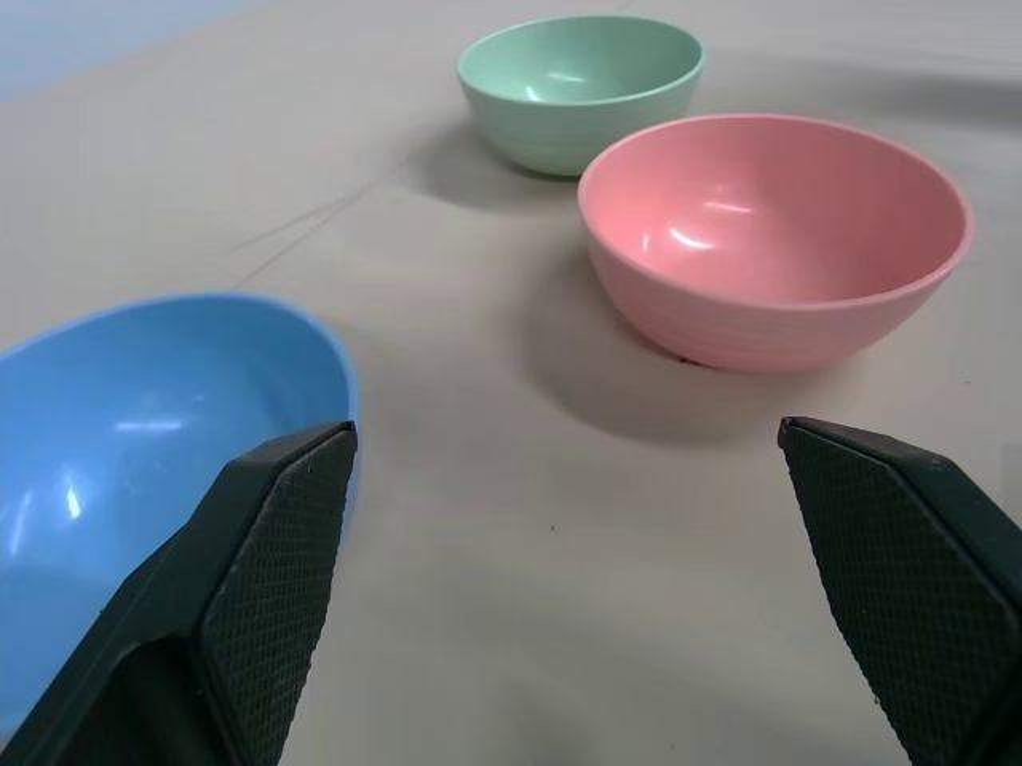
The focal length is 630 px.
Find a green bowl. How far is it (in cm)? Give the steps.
Position in the image: (578, 88)
Endpoints: (480, 127), (696, 41)
Size in the image = √((696 - 480)² + (127 - 41)²) = 232 px
Real size ≈ 12.6 cm
Depth = focal length × real size / size in the image = 630 × 12.6 / 232 = 34.2 cm
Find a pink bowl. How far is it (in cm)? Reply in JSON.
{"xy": [773, 238], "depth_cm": 26.9}
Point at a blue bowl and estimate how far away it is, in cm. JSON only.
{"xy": [146, 479], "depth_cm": 21.5}
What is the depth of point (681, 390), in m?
0.237
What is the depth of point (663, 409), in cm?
23.2
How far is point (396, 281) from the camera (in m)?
0.303
